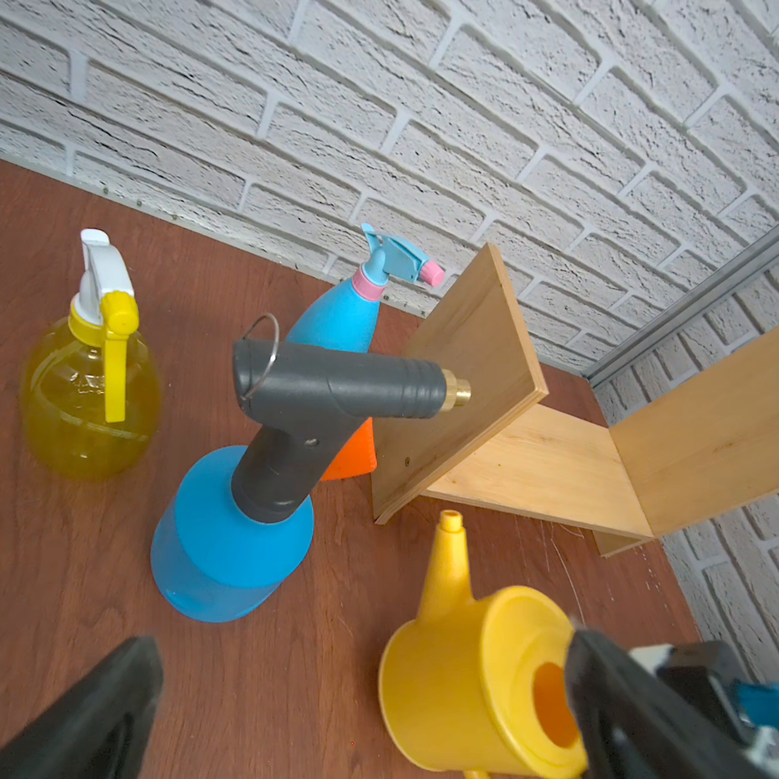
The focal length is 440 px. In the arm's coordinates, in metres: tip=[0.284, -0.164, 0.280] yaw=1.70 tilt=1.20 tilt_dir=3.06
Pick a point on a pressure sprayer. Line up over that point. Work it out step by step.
Pressure sprayer: at (226, 539)
Where the gripper would land: (163, 732)
Error right in the picture ≈ -0.004 m
Error up in the picture ≈ 0.080 m
Picture right, in the arm's axes = (cos(yaw), sin(yaw)) = (cos(1.70), sin(1.70)) = (-0.129, 0.992)
Picture up, in the arm's axes = (-sin(yaw), cos(yaw)) = (-0.992, -0.129)
Move = error right * picture right + error up * picture up = -0.004 * (-0.129, 0.992) + 0.080 * (-0.992, -0.129) = (-0.079, -0.014) m
Goal = tip + move = (0.284, -0.164) + (-0.079, -0.014) = (0.205, -0.178) m
Distance to move = sqrt((-0.079)^2 + (-0.014)^2) = 0.080 m
Lined up before moving (within 0.02 m)? 0.080 >= 0.02, so no
